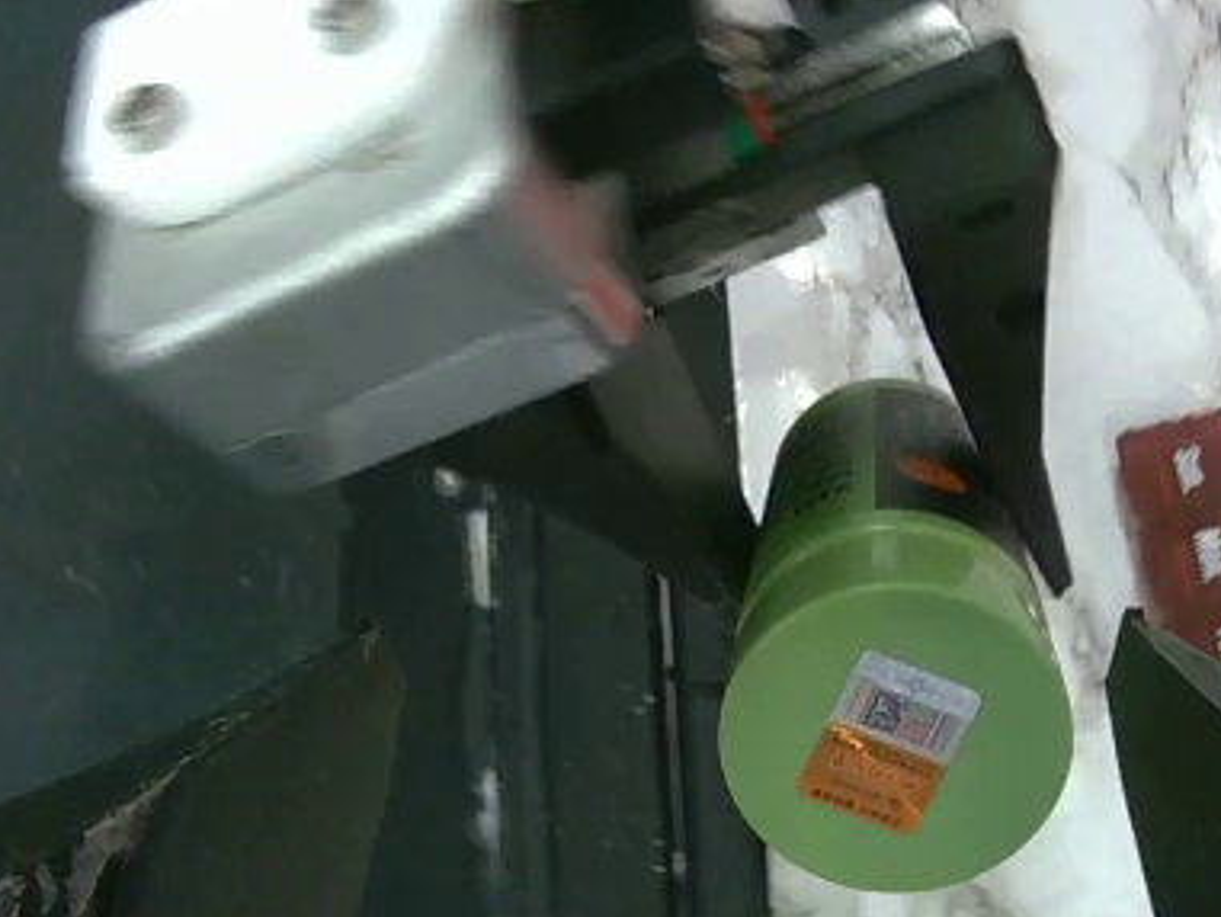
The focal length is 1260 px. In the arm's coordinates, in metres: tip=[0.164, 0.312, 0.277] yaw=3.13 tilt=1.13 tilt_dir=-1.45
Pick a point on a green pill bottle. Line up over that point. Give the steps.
Green pill bottle: at (898, 716)
Spot straight below the gripper: (809, 675)
Gap right in the picture: about 0.011 m
Gap up in the picture: about -0.005 m
Picture right, in the arm's axes = (cos(yaw), sin(yaw)) = (cos(3.13), sin(3.13)) = (-1.000, 0.012)
Picture up, in the arm's axes = (-sin(yaw), cos(yaw)) = (-0.012, -1.000)
Move = gap right * picture right + gap up * picture up = 0.011 * (-1.000, 0.012) + (-0.005) * (-0.012, -1.000) = (-0.011, 0.005) m
New position = tip + move = (0.164, 0.312) + (-0.011, 0.005) = (0.153, 0.317) m
Distance to move = sqrt((-0.011)^2 + 0.005^2) = 0.012 m
Already lined up (within 0.02 m)? 0.012 < 0.02, so yes
